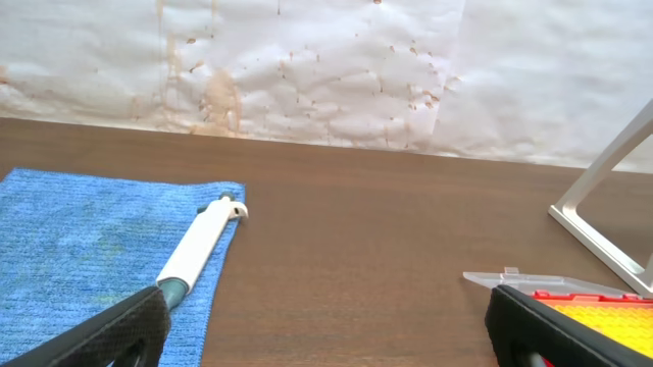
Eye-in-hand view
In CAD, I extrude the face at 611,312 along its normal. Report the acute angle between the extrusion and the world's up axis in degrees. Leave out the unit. 21
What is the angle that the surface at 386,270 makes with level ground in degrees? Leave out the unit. 0
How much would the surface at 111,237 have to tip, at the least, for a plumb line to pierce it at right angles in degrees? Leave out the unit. 1
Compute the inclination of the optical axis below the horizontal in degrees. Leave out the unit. 30
